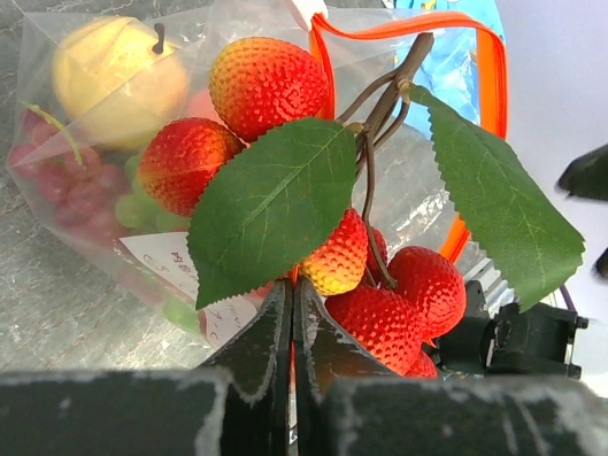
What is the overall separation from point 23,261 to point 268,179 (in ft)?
0.705

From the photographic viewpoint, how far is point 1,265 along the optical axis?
0.260m

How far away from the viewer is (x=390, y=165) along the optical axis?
49.5 cm

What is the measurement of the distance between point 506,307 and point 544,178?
1.021 ft

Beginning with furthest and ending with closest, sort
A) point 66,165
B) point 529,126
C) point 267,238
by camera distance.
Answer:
point 529,126 > point 66,165 > point 267,238

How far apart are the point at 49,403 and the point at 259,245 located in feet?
0.282

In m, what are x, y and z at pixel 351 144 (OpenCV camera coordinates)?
(0.015, -0.026, 0.140)

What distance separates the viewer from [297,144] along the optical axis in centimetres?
13.5

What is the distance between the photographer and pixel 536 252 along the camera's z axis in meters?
0.111

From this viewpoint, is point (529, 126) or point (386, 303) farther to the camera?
point (529, 126)

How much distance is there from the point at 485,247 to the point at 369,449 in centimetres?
9.2

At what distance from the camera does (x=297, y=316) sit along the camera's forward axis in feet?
0.363

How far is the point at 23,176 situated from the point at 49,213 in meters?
0.026

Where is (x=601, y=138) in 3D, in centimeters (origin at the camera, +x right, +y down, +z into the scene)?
(39.8, -12.0, 59.7)

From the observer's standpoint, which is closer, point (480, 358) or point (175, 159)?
point (175, 159)

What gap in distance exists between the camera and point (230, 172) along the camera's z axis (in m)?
0.130

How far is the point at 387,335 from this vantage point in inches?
5.94

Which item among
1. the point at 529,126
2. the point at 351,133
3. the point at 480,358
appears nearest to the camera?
the point at 351,133

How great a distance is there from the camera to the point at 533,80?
0.627m

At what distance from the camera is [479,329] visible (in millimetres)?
464

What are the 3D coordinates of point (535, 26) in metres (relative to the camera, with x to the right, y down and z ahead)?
(0.311, -0.271, 0.602)

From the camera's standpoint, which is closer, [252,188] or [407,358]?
[252,188]
